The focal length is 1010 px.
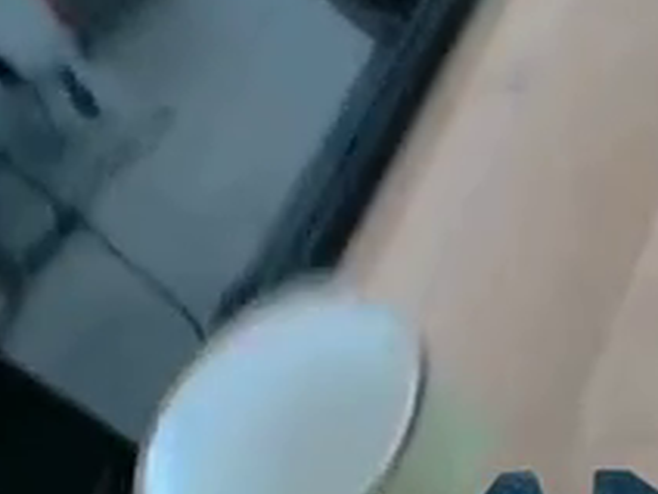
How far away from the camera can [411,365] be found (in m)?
0.28

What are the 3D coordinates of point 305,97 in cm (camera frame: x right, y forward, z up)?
(-5.0, 259.3, 37.0)

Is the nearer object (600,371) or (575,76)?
(600,371)

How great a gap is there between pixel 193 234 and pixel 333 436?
222.2cm

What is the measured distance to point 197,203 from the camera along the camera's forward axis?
101.23 inches

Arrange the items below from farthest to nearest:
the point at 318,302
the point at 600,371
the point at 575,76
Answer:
1. the point at 575,76
2. the point at 600,371
3. the point at 318,302

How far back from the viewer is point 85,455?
1.93 meters

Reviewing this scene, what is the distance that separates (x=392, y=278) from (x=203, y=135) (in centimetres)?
232.7

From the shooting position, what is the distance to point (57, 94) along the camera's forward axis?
3463 mm

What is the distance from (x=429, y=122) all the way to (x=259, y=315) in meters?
0.27

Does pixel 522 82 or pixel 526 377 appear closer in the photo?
pixel 526 377

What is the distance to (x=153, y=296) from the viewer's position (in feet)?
7.90

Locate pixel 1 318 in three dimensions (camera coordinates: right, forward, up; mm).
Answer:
(-843, 2746, -192)

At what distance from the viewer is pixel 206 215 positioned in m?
2.51

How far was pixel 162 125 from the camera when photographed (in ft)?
9.66

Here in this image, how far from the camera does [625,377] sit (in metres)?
0.38

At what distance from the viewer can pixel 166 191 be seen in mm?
2699

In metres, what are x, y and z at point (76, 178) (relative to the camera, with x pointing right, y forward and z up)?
(-0.712, 3.027, 0.189)

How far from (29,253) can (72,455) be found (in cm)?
110.2

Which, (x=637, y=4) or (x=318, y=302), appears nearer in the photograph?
(x=318, y=302)

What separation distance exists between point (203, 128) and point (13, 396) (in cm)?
116.1

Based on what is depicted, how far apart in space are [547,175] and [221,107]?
7.868ft

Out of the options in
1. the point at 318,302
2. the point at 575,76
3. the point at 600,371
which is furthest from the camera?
the point at 575,76
